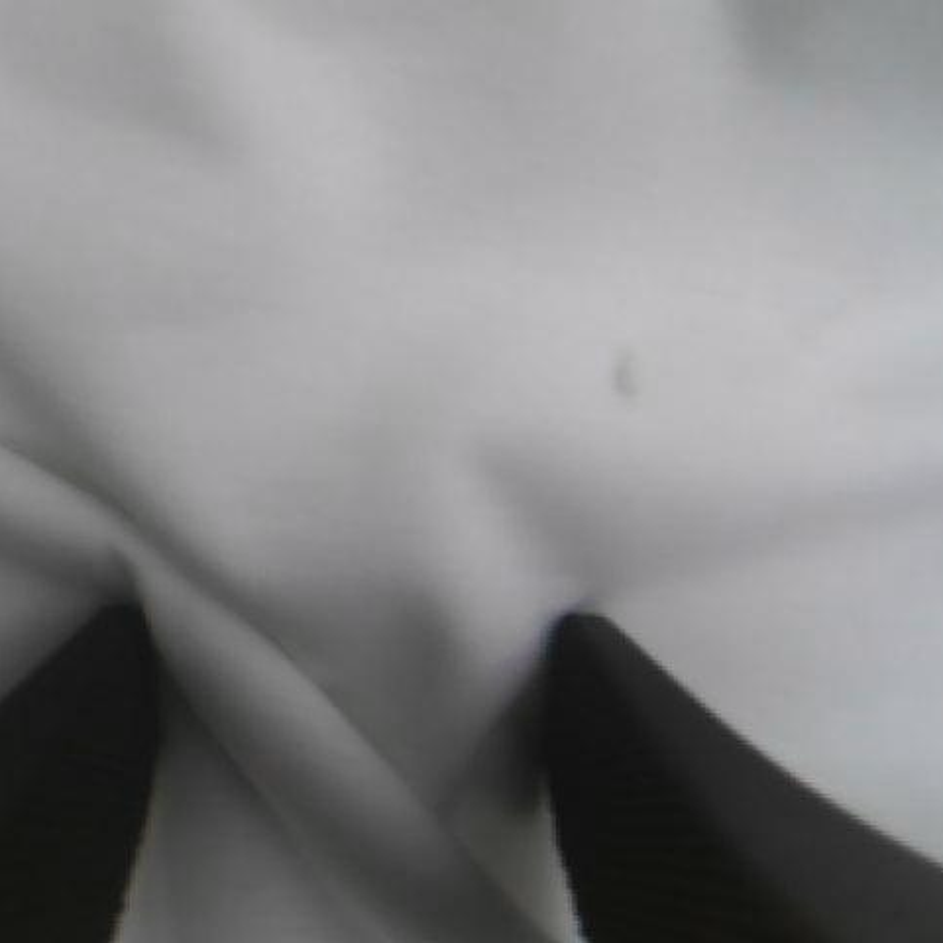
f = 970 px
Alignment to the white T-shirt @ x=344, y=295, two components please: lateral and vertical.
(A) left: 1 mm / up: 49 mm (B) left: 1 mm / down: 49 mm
A

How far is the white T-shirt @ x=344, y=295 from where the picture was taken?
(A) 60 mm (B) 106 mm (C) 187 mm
B

